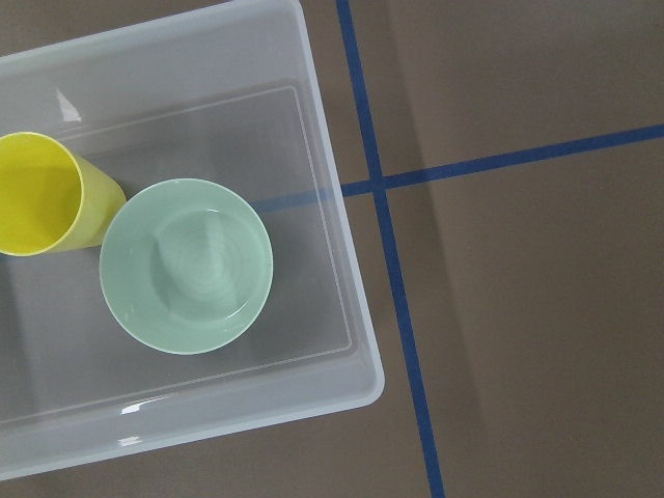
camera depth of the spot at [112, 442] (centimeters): 29
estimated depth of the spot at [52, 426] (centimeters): 37
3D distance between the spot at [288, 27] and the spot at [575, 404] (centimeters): 33
